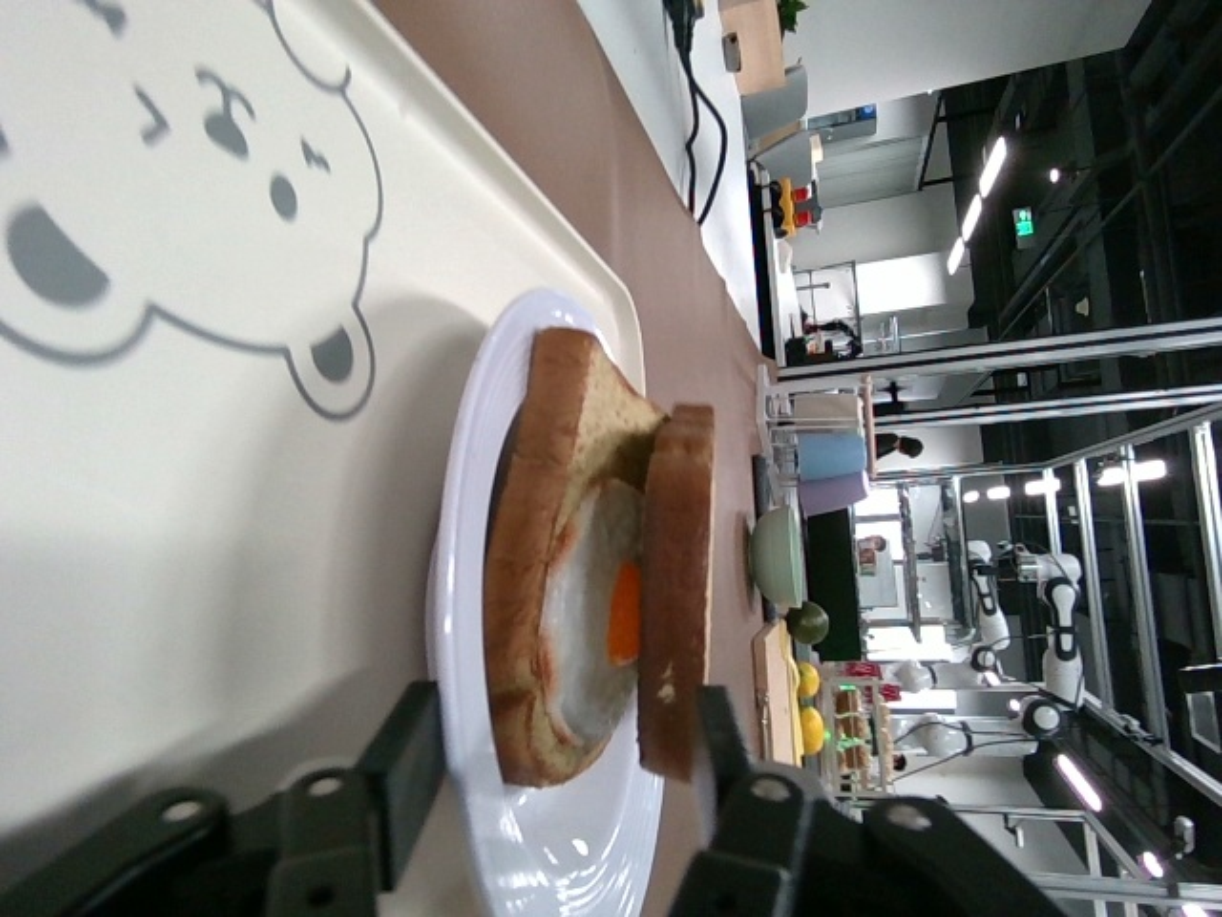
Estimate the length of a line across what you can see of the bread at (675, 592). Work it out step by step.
Actual size ≈ 1.9 cm
Edges: (642, 591), (709, 593)
Apparent size = √((709 - 642)² + (593 - 591)²) = 67 px
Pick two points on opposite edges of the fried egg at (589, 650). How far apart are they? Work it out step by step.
Actual size ≈ 8.0 cm
Edges: (587, 740), (595, 486)
Apparent size = √((595 - 587)² + (740 - 486)²) = 254 px
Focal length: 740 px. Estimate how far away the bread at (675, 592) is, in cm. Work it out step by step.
Depth = focal length × actual size / apparent size = 740 × 1.9 / 67 = 21.0 cm
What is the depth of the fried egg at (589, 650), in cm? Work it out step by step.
Depth = focal length × actual size / apparent size = 740 × 8.0 / 254 = 23.3 cm
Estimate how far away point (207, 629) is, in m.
0.145
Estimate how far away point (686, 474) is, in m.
0.219
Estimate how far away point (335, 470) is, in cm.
18.7
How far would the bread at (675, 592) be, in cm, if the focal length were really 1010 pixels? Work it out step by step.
Depth = focal length × actual size / apparent size = 1010 × 1.9 / 67 = 28.6 cm
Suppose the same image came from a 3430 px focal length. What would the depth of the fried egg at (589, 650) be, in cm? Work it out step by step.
Depth = focal length × actual size / apparent size = 3430 × 8.0 / 254 = 108.0 cm
